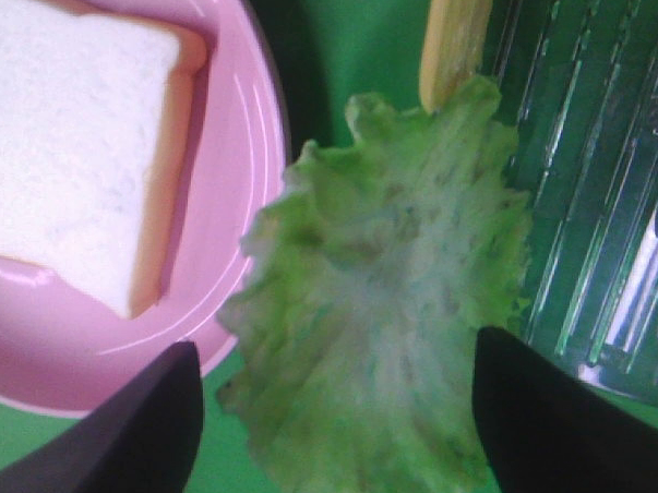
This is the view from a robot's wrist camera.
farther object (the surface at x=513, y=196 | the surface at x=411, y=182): surface at x=513, y=196
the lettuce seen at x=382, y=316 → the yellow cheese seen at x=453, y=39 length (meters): 0.070
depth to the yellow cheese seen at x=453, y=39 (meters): 0.122
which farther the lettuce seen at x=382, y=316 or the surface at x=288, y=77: surface at x=288, y=77
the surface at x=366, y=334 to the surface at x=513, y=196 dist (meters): 0.074
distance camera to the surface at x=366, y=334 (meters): 0.141
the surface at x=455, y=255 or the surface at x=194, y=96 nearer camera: surface at x=455, y=255
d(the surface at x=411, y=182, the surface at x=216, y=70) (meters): 0.098
